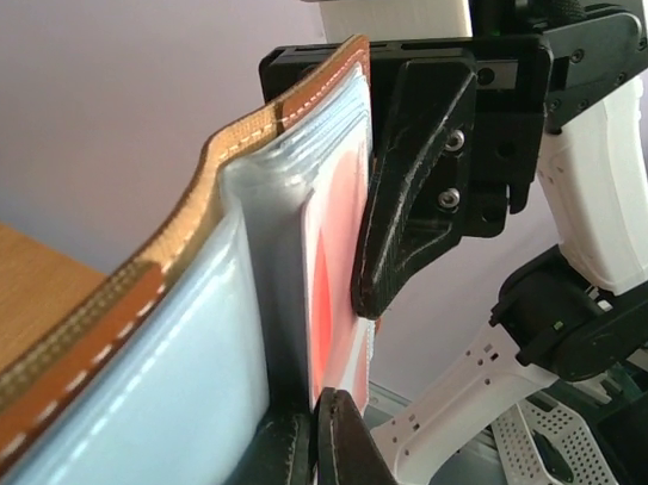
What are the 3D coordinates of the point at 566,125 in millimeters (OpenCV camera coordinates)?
(142, -68, 277)

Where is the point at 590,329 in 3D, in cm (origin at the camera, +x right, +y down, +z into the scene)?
(20.4, 6.7, 36.1)

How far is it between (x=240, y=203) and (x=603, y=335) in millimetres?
371

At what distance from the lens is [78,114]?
2.090 feet

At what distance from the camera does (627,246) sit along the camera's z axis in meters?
0.333

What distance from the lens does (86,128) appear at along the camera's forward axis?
645 mm

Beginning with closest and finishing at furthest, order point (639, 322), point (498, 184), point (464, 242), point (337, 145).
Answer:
point (337, 145) → point (498, 184) → point (639, 322) → point (464, 242)

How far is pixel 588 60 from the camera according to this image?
0.220m

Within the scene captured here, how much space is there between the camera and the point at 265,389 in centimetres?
8.5

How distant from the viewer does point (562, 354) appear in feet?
1.206

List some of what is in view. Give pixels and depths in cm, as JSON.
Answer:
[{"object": "holder", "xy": [218, 171], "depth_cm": 7.6}]

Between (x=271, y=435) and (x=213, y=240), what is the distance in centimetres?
3.2

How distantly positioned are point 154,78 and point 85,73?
0.307 ft

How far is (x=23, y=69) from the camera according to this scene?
61.3 centimetres

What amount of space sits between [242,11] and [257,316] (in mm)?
590

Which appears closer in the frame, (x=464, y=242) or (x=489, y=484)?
(x=464, y=242)

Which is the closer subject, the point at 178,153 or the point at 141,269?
the point at 141,269

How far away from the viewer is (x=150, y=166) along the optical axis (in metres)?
0.668
